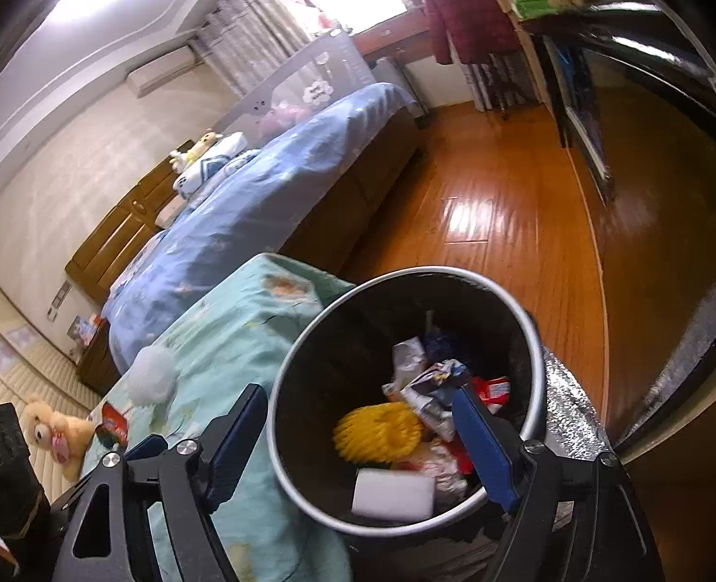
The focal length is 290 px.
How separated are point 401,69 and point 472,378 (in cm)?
246.8

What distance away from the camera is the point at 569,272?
65.5 cm

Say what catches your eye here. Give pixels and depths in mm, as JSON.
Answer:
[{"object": "bin", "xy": [536, 346], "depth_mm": 144}]

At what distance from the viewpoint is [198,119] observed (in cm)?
235.7

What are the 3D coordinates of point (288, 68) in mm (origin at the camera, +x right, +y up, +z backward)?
(-459, 1523, -1530)

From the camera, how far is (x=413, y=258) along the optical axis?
1025 mm

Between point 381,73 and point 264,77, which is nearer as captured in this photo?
point 381,73

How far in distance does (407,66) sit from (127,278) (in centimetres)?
270.7

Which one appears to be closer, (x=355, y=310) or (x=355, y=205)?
(x=355, y=310)

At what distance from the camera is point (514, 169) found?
3.606ft

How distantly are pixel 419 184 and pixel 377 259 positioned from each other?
535mm

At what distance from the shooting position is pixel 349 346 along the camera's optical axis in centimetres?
27.8

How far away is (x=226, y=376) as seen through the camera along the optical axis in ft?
0.821

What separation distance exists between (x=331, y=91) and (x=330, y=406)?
1932 mm

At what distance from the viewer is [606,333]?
49.4 cm

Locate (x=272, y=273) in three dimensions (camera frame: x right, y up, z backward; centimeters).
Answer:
(-11.2, 2.3, -37.4)

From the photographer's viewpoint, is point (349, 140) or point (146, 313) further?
point (349, 140)

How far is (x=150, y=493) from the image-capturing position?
0.177 feet
